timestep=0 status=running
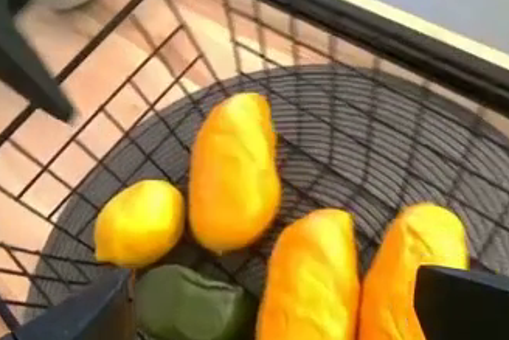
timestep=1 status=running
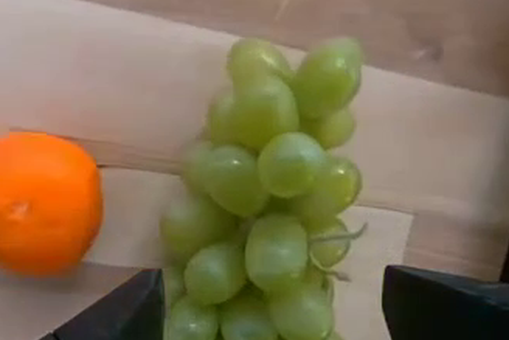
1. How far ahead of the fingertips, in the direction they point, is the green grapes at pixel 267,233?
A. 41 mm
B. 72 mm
A.
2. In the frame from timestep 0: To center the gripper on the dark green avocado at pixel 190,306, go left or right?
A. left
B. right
A.
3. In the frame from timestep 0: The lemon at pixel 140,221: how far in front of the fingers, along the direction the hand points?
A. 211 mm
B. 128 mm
A.
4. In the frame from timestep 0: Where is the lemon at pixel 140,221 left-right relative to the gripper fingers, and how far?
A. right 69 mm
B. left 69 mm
B.
